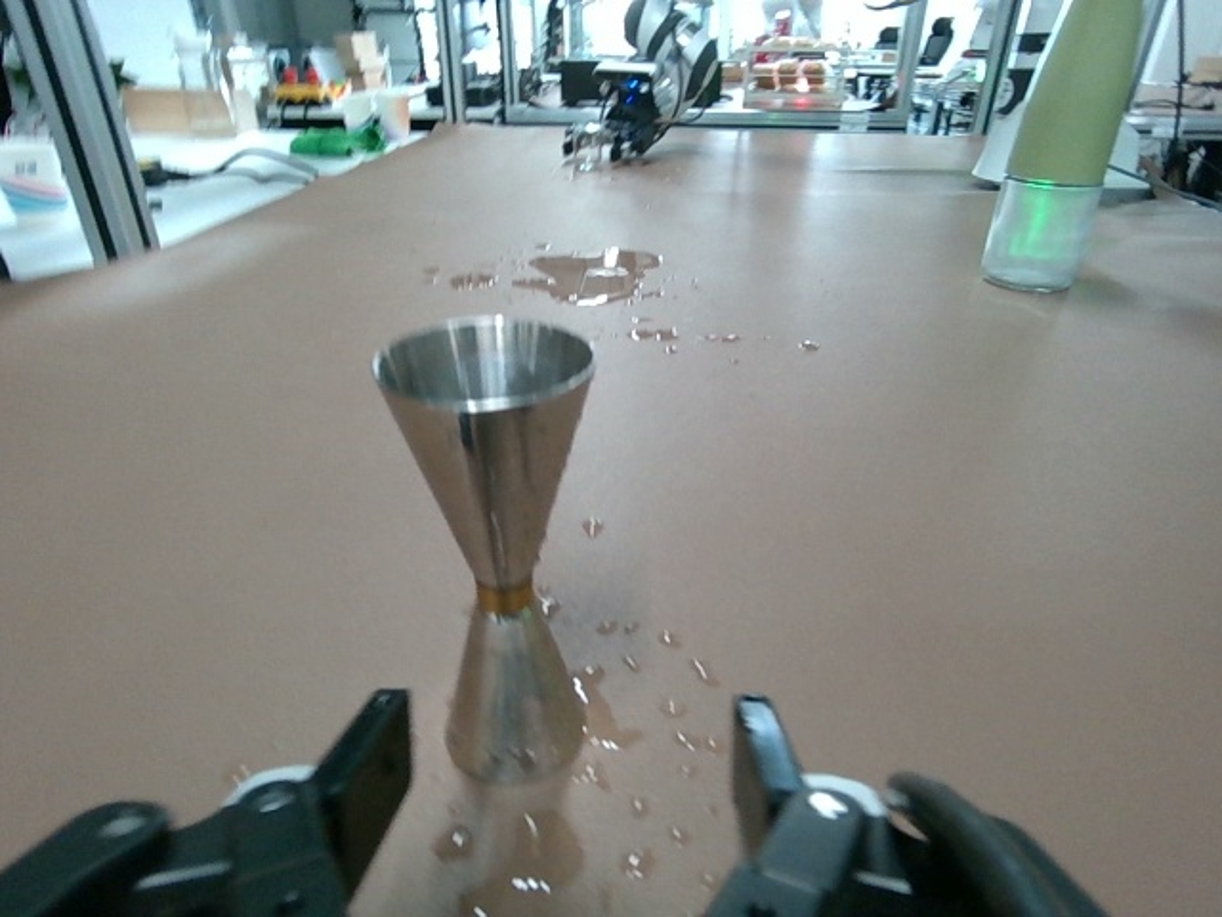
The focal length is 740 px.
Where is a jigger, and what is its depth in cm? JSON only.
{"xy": [493, 547], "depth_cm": 17.3}
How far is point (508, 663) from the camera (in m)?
0.198
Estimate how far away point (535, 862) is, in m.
0.183
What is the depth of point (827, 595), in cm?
27.3
